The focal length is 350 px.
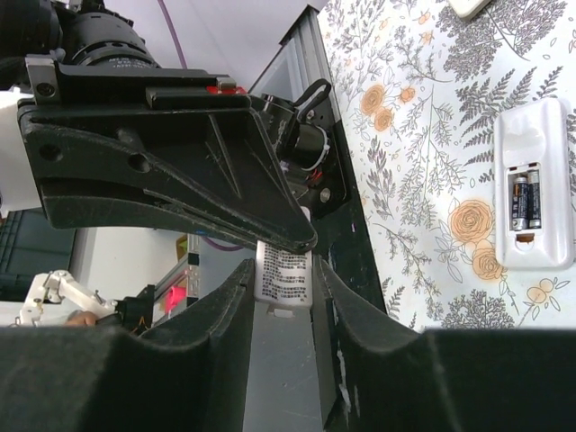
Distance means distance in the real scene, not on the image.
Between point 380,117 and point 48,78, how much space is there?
0.37 metres

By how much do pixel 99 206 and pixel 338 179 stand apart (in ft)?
1.15

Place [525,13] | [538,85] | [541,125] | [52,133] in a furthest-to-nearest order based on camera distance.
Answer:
[525,13] > [538,85] > [541,125] > [52,133]

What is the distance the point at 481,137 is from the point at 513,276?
13.0cm

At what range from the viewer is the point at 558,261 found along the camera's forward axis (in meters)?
0.24

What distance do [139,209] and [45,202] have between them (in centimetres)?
3.9

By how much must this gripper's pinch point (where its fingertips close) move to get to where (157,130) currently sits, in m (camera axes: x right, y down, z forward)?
(-0.058, -0.060, 0.011)

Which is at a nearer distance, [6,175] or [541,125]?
[6,175]

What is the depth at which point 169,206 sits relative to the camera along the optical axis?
0.529 ft

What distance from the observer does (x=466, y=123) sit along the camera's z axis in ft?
1.11

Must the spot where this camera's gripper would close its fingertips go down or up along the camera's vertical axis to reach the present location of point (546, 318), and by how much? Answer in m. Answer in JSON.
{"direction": "down", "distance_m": 0.052}

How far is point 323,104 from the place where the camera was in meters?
0.53

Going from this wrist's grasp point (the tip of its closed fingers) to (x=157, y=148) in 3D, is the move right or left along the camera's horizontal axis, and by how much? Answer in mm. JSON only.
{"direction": "left", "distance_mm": 59}

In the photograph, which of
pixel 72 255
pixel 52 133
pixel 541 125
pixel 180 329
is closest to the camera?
pixel 180 329

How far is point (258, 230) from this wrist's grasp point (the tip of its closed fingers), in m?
0.02

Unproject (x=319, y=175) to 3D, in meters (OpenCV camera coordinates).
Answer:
(0.045, -0.063, 0.506)

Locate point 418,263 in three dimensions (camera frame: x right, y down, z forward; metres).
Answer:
(0.130, 0.043, 0.351)

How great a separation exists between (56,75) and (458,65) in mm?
359

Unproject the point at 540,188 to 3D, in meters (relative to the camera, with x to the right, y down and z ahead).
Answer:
(0.186, -0.023, 0.257)

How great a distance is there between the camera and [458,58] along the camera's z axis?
14.15 inches

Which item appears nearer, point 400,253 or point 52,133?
point 52,133

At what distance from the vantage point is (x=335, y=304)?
3.67 inches

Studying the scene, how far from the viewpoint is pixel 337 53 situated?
0.54 m

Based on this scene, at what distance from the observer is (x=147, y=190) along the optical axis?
15.2 centimetres

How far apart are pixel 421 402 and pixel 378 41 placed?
0.51 meters

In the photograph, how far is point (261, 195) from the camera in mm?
159

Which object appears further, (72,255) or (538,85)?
(72,255)
